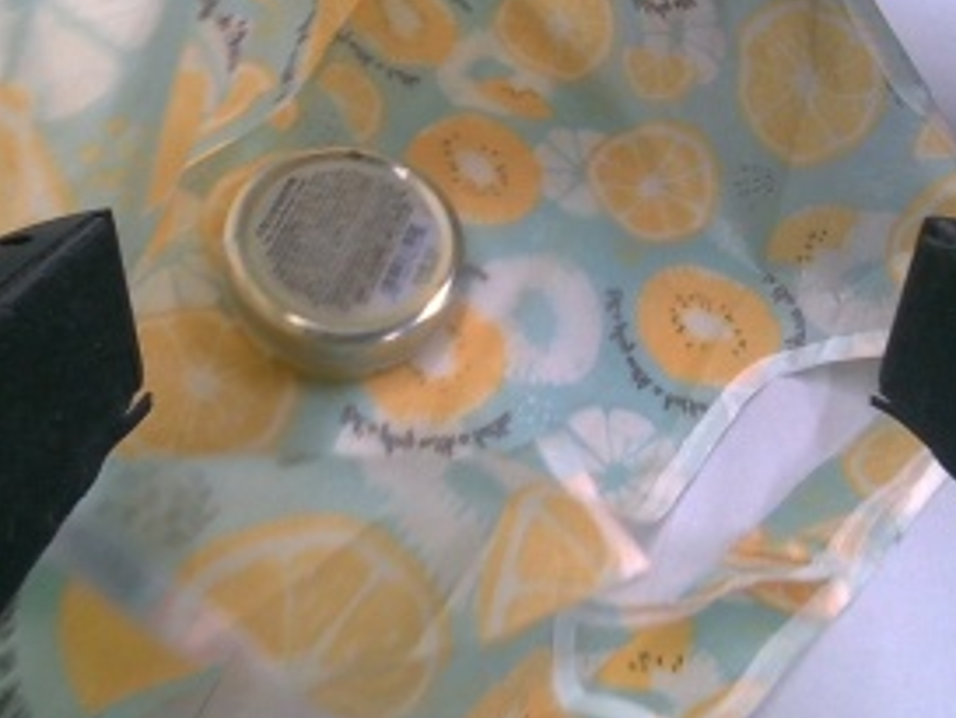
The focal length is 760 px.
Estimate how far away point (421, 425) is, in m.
0.22
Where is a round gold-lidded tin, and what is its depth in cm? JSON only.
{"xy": [341, 229], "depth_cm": 21.9}
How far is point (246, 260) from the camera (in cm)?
20.9
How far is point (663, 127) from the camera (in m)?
0.28
